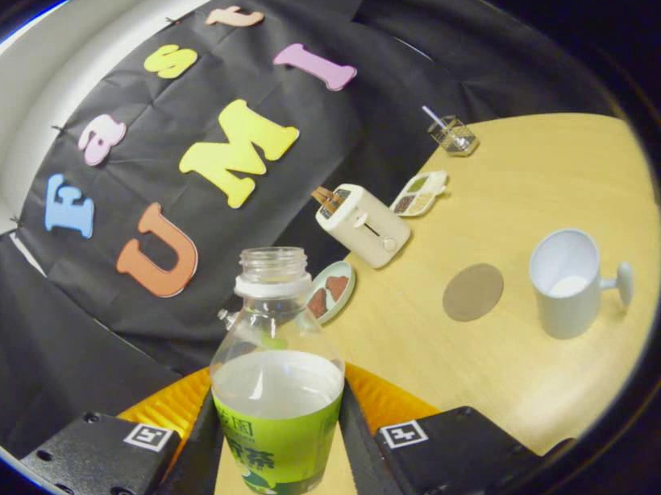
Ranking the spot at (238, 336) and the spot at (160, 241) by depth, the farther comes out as the spot at (160, 241).
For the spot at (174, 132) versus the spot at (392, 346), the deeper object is the spot at (174, 132).
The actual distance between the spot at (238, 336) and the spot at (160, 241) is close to 0.832 m.
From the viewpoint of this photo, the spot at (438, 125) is 0.590 m away.
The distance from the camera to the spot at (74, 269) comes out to 0.639 m.
